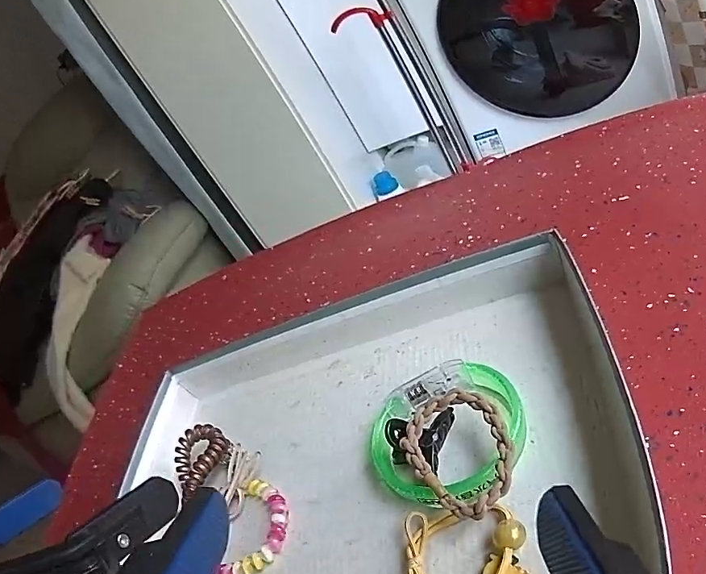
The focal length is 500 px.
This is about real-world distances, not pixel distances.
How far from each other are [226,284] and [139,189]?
981 mm

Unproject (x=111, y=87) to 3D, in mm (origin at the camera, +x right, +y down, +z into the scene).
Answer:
(-559, -484, 996)

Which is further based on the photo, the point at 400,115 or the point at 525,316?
the point at 400,115

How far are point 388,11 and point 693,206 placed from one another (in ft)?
2.755

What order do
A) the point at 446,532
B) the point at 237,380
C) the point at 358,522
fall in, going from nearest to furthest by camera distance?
the point at 446,532 → the point at 358,522 → the point at 237,380

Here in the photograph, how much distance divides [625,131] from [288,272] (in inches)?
12.89

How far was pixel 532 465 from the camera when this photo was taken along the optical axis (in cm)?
19.6

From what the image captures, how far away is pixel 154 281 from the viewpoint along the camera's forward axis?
97.8 centimetres

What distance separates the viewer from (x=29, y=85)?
1.803 m

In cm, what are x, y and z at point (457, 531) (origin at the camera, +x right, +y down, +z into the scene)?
(4.4, 10.3, 18.9)

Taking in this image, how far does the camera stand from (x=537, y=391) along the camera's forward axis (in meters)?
0.224

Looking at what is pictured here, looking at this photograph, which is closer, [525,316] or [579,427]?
[579,427]

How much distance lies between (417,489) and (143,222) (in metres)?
1.144

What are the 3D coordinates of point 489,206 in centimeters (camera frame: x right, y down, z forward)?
(10.5, -6.4, 37.3)

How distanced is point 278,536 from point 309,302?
203 millimetres

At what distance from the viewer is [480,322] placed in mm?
279

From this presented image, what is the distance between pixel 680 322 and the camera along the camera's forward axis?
0.211m

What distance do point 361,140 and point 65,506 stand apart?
1198 millimetres

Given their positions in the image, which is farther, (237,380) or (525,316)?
(237,380)

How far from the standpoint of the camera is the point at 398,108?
1283 millimetres

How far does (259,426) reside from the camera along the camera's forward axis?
0.306 m

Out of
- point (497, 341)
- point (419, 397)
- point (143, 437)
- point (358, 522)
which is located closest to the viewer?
point (358, 522)

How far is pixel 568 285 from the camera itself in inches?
10.22
